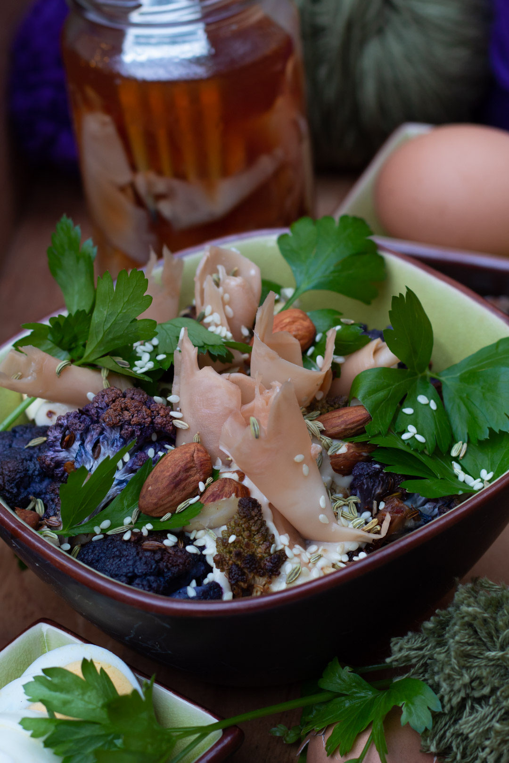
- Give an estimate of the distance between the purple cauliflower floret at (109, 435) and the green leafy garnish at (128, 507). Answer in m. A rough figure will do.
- 0.02 m or so.
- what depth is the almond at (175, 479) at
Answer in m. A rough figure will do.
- Around 0.28 m.
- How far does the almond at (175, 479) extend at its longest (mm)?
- I'd guess 23 mm.
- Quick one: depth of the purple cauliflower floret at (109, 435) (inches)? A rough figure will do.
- Depth: 11 in.
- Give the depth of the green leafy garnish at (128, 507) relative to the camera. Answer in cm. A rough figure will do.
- Approximately 28 cm.
